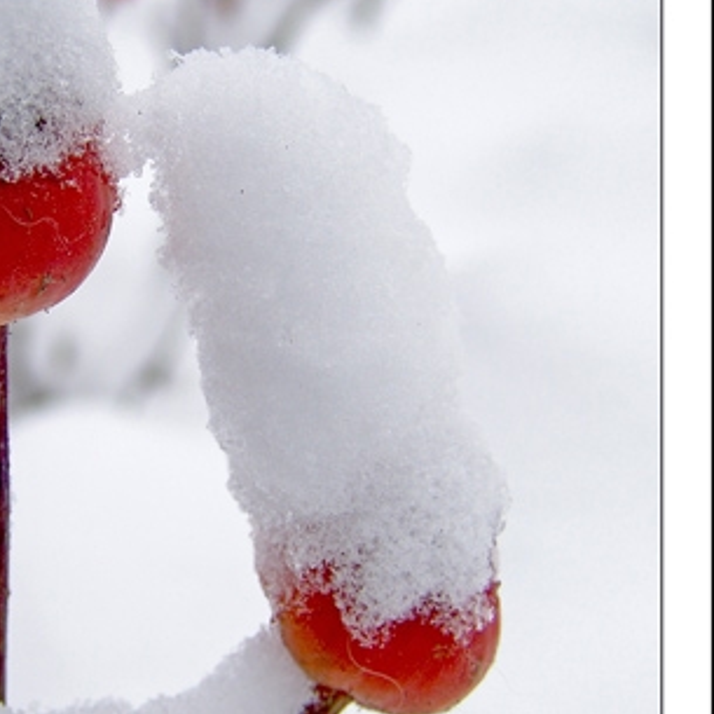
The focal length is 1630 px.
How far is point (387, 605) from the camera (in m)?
0.095
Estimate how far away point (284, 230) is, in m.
0.094
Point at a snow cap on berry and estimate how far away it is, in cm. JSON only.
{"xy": [321, 335], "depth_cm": 9.5}
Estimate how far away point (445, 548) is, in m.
0.097
